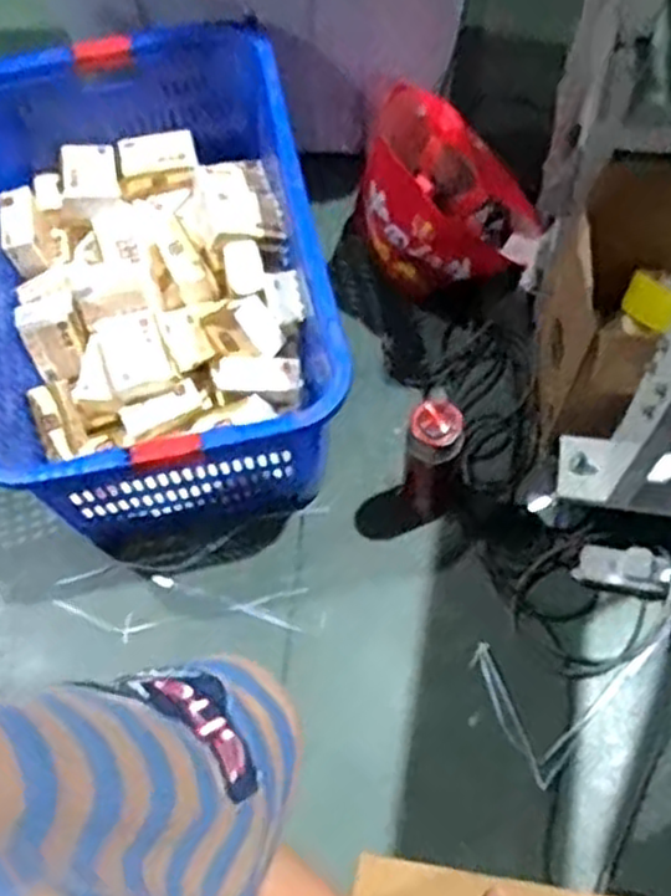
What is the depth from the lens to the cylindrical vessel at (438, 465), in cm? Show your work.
Edges: (438, 396), (430, 517)
Real span parallel to the image plane ≈ 17.6 cm
Apparent span = √((438 − 430)² + (517 − 396)²) = 121 px
Focal length ≈ 900 px
Depth = focal length × real span ÷ apparent span = 900 × 17.6 ÷ 121 = 130.9 cm
